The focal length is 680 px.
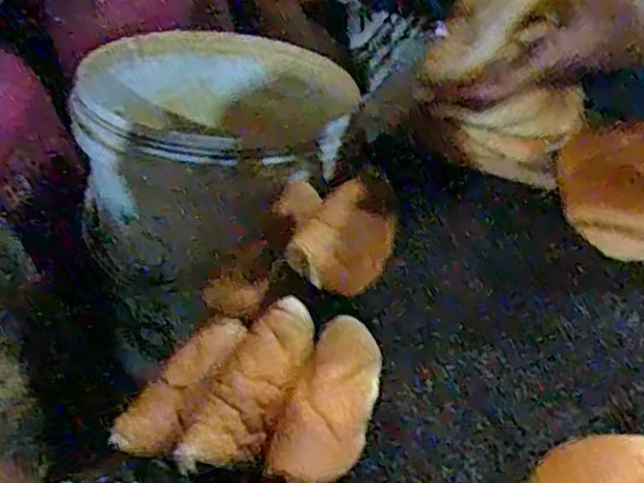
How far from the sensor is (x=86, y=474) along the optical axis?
1.828 feet

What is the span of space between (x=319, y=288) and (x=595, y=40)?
0.330m

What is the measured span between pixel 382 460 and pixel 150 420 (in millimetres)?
190

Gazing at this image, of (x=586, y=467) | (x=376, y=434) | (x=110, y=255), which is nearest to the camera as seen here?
(x=586, y=467)

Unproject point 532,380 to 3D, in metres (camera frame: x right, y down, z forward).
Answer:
(0.179, 0.119, 0.576)

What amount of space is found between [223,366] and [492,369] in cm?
23.0

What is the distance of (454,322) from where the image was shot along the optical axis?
60.9cm

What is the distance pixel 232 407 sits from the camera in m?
0.546

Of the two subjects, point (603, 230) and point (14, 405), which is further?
point (603, 230)

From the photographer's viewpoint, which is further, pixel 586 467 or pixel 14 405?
pixel 14 405

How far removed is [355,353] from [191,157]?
0.247m

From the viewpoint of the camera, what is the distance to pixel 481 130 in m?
0.665

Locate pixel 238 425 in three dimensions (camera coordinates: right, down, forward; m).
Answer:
(-0.066, 0.147, 0.545)

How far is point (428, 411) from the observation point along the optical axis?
1.841ft

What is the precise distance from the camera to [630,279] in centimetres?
61.2

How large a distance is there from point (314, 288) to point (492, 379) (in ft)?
0.572

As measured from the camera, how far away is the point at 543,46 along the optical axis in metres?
0.592

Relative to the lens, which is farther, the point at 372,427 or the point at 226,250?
the point at 226,250

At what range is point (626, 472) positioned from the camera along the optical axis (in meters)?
0.452

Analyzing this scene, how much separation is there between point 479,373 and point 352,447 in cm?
12.9

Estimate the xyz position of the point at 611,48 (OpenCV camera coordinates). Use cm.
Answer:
(26.0, -17.4, 60.5)

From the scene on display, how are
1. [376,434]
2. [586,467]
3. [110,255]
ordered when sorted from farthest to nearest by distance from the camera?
[110,255] → [376,434] → [586,467]

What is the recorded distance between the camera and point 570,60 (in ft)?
1.997
